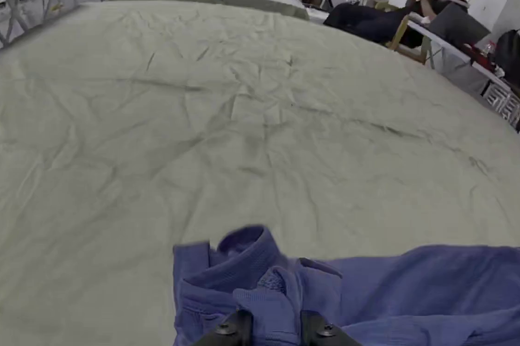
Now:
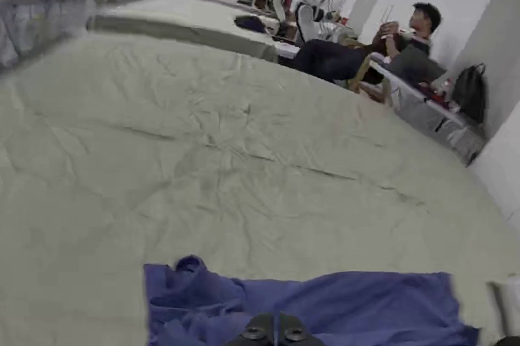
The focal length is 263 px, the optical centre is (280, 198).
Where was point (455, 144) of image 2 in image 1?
[501, 111]
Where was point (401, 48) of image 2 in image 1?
[437, 10]
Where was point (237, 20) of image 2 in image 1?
out of view
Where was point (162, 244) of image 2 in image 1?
[194, 223]
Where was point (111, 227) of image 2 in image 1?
[122, 201]
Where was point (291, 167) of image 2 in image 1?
[352, 122]
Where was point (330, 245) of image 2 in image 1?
[411, 216]
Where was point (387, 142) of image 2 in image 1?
[442, 102]
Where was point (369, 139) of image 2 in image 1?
[425, 97]
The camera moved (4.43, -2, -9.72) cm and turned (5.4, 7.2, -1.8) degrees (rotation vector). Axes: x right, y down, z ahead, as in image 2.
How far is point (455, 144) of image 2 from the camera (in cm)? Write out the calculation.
Same point in image 1: (501, 111)
Lens distortion: too large to triangulate
Estimated depth ≈ 165.3 cm
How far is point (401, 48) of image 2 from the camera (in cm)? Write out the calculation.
Same point in image 1: (437, 10)
Lens distortion: too large to triangulate
Estimated depth ≈ 160.0 cm
